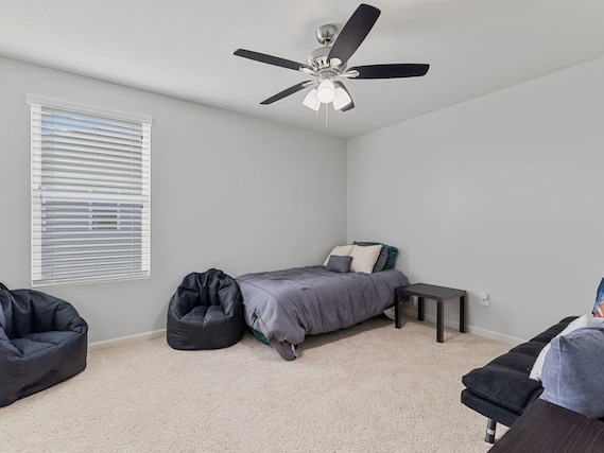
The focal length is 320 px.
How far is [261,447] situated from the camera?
171 cm

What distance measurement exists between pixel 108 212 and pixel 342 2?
264 centimetres

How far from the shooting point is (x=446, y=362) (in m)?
2.80

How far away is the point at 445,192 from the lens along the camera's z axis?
148 inches

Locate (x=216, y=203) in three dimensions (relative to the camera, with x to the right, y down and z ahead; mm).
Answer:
(-1010, -272, 3670)

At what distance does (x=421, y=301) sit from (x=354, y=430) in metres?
2.39

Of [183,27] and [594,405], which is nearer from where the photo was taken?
[594,405]

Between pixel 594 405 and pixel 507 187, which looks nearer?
pixel 594 405

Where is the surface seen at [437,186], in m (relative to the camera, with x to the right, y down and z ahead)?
(1.60, -0.48, 3.83)

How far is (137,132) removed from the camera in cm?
315

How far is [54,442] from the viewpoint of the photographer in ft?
5.53

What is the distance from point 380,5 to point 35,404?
11.0ft

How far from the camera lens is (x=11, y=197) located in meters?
2.52

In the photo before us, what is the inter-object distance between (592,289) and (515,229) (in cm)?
74

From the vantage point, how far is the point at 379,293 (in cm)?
367

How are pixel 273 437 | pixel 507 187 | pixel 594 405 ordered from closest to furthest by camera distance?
pixel 594 405
pixel 273 437
pixel 507 187

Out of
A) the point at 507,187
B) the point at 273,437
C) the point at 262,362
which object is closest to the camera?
the point at 273,437

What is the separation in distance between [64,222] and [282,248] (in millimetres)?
2439

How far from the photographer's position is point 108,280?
9.77 ft

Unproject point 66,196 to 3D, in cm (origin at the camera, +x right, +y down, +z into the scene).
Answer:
(-211, -26, 274)

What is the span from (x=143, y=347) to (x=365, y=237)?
3.16 meters

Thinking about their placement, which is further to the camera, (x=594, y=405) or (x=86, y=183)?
(x=86, y=183)

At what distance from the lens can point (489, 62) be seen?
2.69 meters
